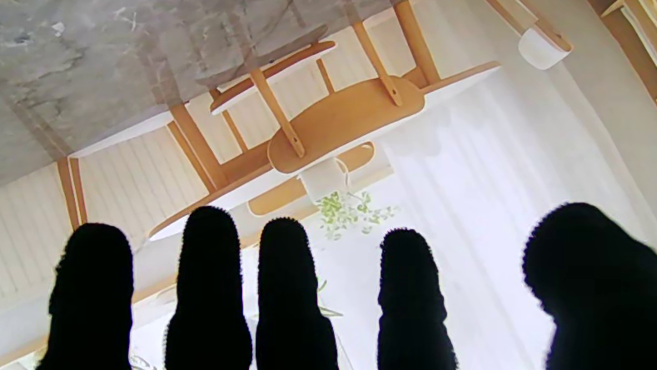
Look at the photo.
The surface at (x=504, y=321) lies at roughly 17.8 in from the camera.
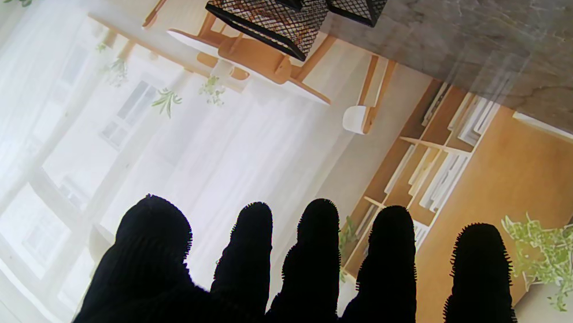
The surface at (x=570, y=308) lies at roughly 15.7 in from the camera.
